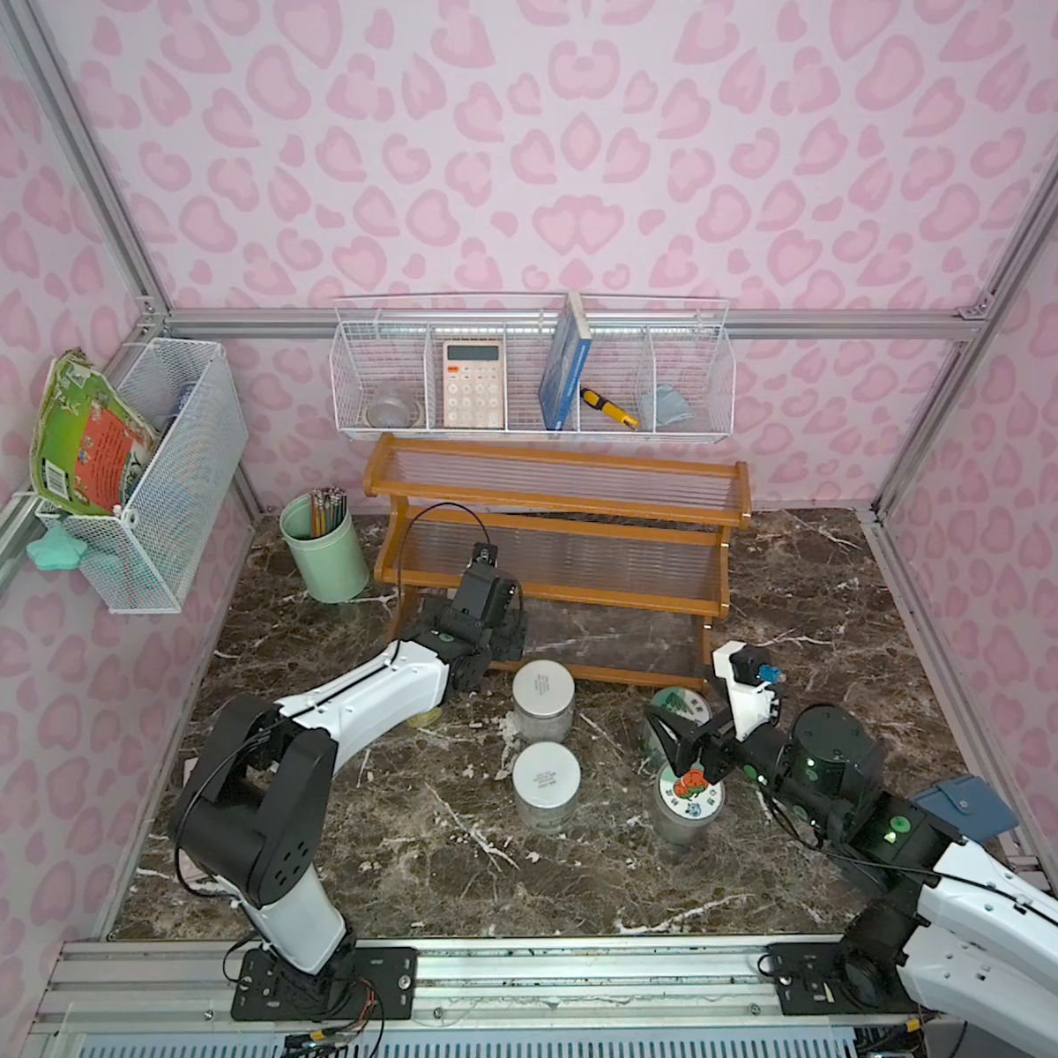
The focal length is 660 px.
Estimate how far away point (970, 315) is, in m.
0.957
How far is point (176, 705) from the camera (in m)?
1.029
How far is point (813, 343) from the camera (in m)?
1.024
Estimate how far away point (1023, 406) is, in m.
0.934
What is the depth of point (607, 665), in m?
1.023
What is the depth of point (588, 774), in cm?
91.2
